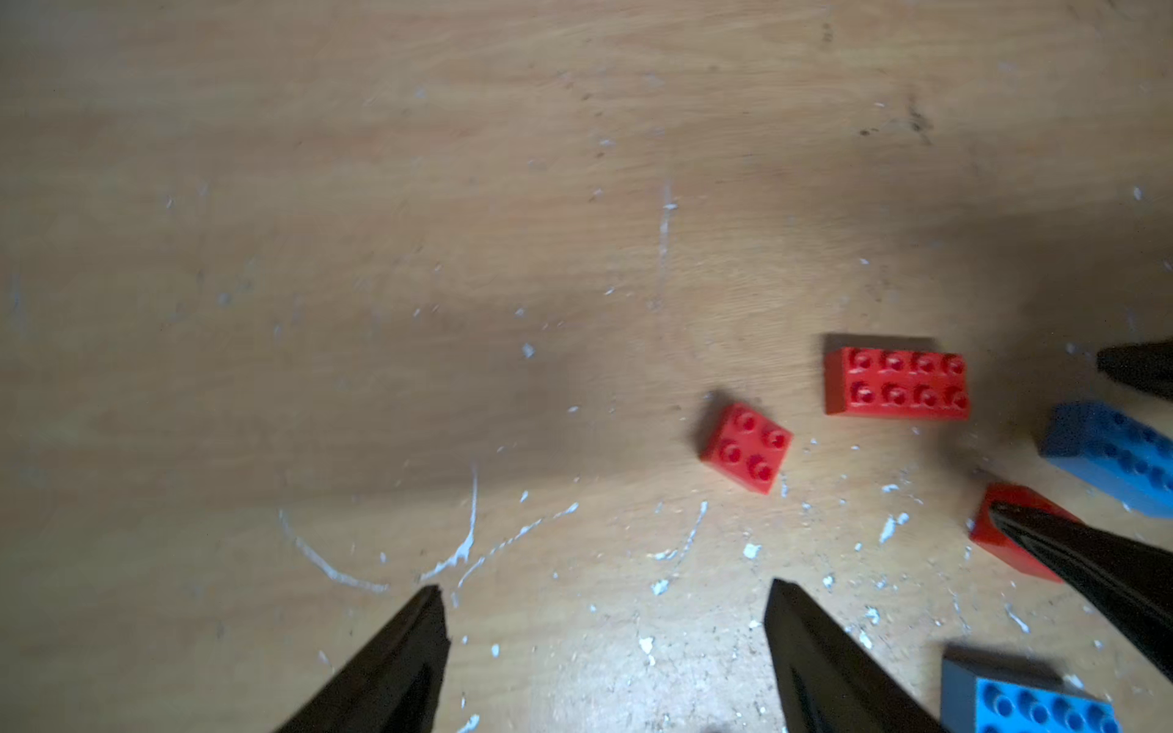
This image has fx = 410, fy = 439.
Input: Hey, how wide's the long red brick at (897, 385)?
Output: 3.2 centimeters
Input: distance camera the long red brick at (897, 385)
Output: 20.7 centimeters
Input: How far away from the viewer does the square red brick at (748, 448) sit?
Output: 19.9 centimeters
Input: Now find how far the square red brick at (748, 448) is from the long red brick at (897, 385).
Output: 8.3 centimeters
